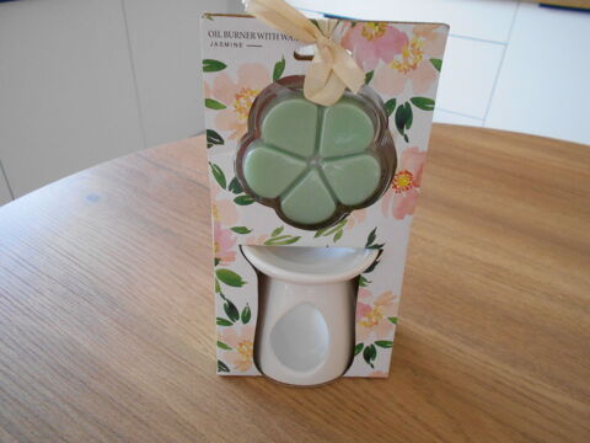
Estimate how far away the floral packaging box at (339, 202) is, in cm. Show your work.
Edge pixels: (346, 20), (346, 375)
Real size ≈ 20.8 cm
Size in the image = 375 - 20 = 355 px
Focal length ≈ 440 px
Distance from the camera = focal length * real size / size in the image = 440 * 20.8 / 355 = 25.8 cm
